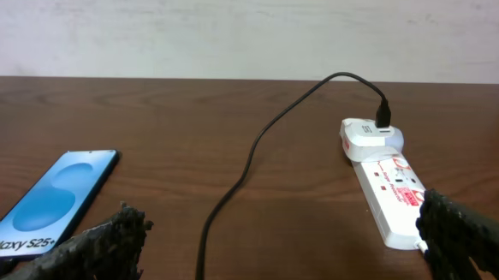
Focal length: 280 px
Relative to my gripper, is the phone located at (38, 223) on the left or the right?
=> left
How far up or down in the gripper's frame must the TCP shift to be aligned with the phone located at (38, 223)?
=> 0.13 m down
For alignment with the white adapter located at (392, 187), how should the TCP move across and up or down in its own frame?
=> 0.13 m to the right, 0.12 m down
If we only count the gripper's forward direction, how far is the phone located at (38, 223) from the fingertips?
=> around 0.14 m
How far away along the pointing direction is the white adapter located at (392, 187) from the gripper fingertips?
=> around 0.18 m
